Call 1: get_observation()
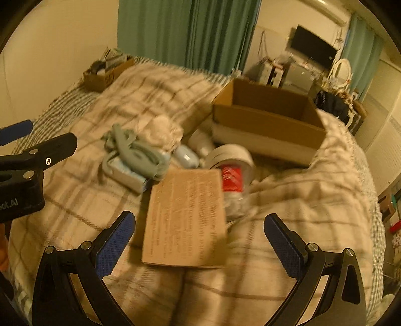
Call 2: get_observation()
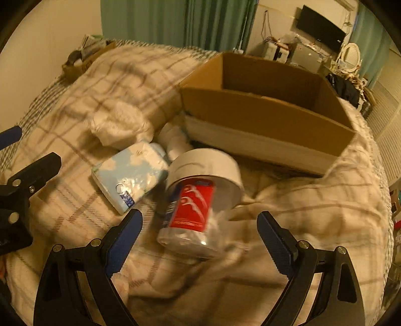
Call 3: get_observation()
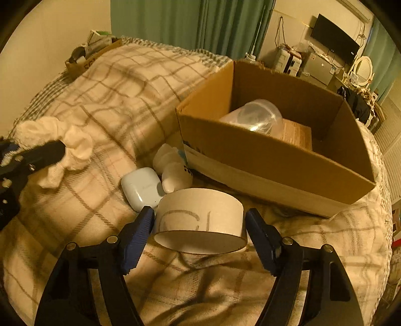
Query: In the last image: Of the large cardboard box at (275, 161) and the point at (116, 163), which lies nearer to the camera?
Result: The large cardboard box at (275, 161)
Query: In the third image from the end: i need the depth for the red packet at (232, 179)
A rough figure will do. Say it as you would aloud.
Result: Twenty centimetres
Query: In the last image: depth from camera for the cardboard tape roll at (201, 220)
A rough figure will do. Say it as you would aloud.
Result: Nine centimetres
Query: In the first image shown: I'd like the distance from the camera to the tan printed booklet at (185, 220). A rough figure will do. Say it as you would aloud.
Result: Thirteen centimetres
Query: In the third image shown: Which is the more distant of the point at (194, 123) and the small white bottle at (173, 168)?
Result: The small white bottle at (173, 168)
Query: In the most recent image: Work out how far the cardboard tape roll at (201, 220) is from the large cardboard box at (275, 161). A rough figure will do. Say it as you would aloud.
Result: Eight centimetres
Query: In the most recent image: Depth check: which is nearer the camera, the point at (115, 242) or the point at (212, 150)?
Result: The point at (115, 242)
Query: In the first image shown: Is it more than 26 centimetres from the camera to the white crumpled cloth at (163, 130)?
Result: No
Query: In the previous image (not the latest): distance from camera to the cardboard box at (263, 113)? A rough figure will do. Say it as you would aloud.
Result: Fourteen centimetres
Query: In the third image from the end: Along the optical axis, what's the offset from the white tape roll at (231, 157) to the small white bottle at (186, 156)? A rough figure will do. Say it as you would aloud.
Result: Five centimetres
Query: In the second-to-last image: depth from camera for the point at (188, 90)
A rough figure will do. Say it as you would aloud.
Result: Fifteen centimetres
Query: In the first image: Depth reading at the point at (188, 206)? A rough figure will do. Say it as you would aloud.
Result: Fourteen centimetres
